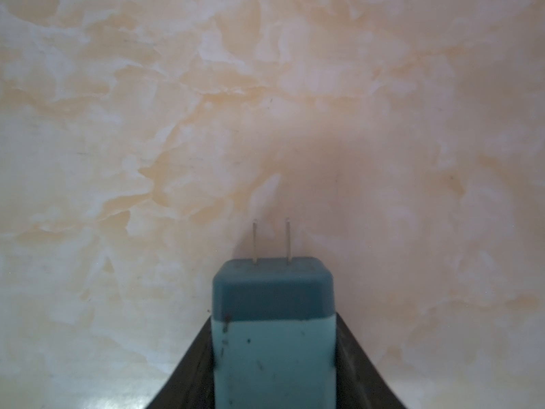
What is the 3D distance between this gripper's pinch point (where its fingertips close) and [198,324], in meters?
0.03

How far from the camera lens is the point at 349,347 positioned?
2.91 inches

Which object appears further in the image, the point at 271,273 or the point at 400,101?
the point at 400,101

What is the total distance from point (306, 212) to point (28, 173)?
0.12 metres

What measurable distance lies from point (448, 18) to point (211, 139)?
0.12 m

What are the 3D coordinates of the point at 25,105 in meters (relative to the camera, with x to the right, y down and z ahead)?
(-0.111, -0.042, 0.102)

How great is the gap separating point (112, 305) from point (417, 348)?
132 mm

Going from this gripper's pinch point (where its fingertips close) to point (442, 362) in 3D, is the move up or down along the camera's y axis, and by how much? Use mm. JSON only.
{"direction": "down", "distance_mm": 17}

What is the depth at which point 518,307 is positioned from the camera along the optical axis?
4.00 inches

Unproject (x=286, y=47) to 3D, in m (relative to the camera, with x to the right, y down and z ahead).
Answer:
(0.006, -0.068, 0.103)

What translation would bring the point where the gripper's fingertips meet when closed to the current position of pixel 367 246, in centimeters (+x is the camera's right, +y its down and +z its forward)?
(4.2, -2.9, 0.5)

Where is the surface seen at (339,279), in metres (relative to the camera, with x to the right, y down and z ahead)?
(0.029, 0.031, 0.101)

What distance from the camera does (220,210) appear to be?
10.1 cm

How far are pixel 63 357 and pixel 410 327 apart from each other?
0.486 feet

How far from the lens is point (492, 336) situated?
0.10m

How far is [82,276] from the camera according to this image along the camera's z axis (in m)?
0.10

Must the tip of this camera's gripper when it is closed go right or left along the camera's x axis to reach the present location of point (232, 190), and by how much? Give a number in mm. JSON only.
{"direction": "left", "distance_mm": 17}

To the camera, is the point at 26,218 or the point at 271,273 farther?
the point at 26,218

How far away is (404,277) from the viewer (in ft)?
0.33

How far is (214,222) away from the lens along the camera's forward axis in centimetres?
10.1

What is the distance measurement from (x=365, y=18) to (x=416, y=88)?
0.126 ft

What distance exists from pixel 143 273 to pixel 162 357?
3.4 cm

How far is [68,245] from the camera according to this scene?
101 millimetres

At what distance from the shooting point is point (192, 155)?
0.10 meters

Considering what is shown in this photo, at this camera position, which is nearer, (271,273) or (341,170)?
(271,273)
